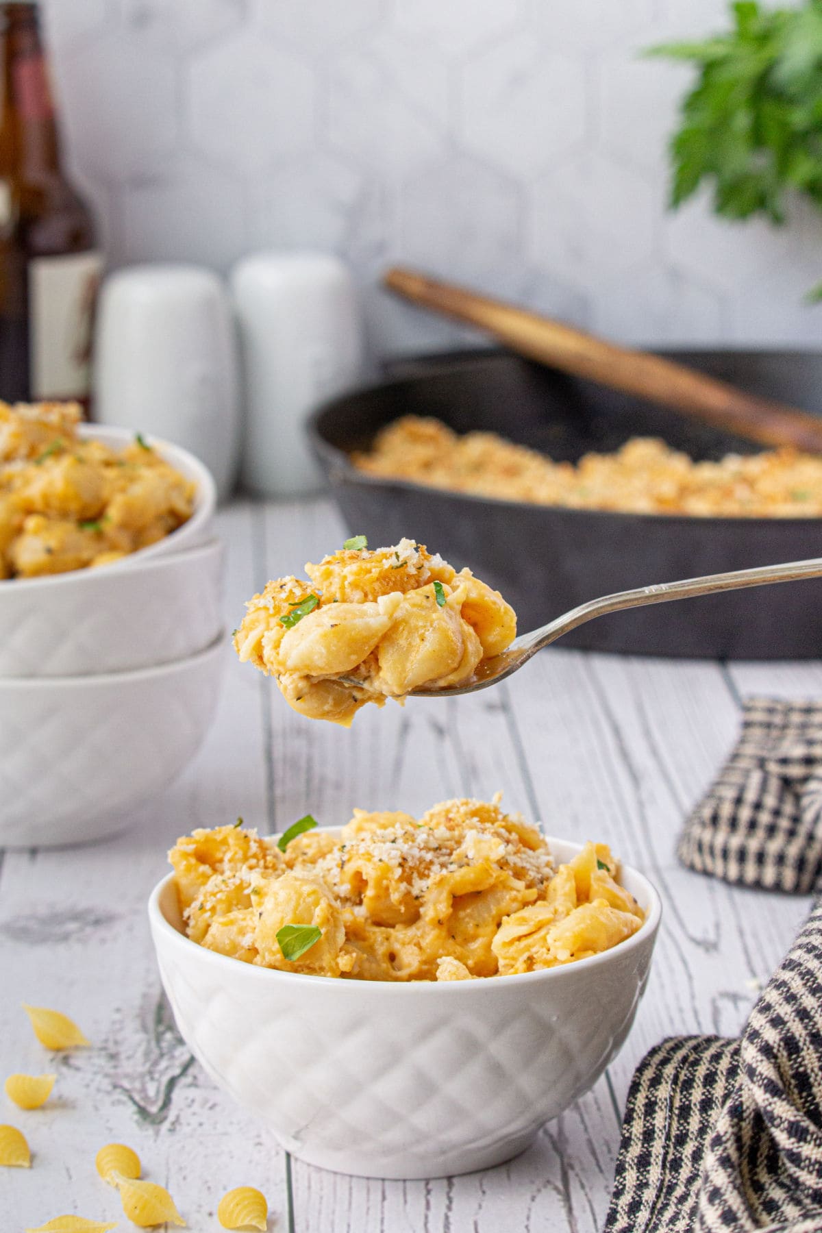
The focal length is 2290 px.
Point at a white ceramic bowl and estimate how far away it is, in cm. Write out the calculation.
Location: (405, 1046)
Opposite edges: (186, 1042), (619, 1046)
Size in the image = √((619 - 186)² + (1046 - 1042)²) = 433 px
True size ≈ 9.5 cm
Distance = focal length · true size / size in the image = 2290 · 9.5 / 433 = 50.2 cm
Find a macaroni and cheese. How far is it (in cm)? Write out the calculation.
Location: (402, 895)
Opposite edges: (180, 892), (638, 906)
Size in the image = √((638 - 180)² + (906 - 892)²) = 458 px
True size ≈ 10.6 cm
Distance = focal length · true size / size in the image = 2290 · 10.6 / 458 = 53.0 cm
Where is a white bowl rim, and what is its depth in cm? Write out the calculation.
Location: (418, 986)
Opposite edges: (152, 926), (651, 937)
Size in the image = √((651 - 152)² + (937 - 926)²) = 499 px
True size ≈ 10.9 cm
Distance = focal length · true size / size in the image = 2290 · 10.9 / 499 = 50.0 cm
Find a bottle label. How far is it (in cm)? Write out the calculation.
Location: (61, 323)
Opposite edges: (55, 397), (67, 254)
Size in the image = √((67 - 55)² + (397 - 254)²) = 144 px
True size ≈ 7.0 cm
Distance = focal length · true size / size in the image = 2290 · 7.0 / 144 = 111.3 cm
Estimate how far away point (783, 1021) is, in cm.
50.7
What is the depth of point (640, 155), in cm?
120.1
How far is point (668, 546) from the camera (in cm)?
85.0
